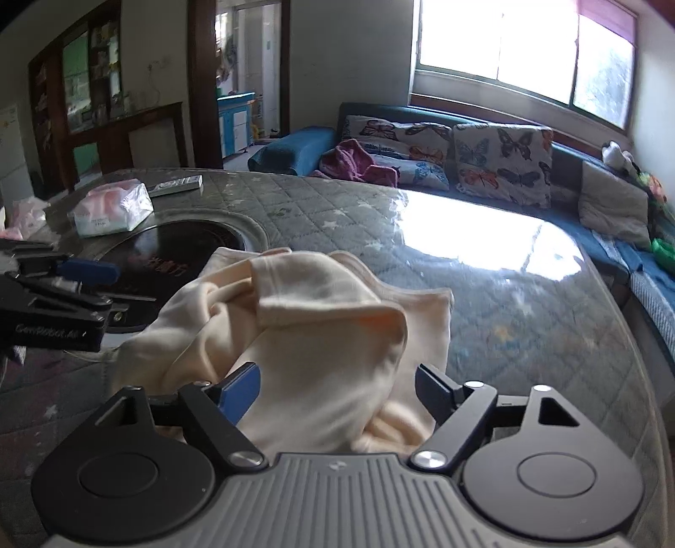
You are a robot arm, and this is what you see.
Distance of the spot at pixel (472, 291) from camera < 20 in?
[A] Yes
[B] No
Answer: A
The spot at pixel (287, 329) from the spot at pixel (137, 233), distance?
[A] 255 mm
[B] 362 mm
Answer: B
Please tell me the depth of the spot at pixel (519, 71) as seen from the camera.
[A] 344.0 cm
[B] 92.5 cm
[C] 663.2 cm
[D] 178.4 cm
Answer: D
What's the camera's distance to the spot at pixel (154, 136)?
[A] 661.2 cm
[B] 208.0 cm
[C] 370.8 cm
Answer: B
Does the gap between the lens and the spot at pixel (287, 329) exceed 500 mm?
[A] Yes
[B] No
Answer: B
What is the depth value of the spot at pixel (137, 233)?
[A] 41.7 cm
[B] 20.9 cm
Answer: A
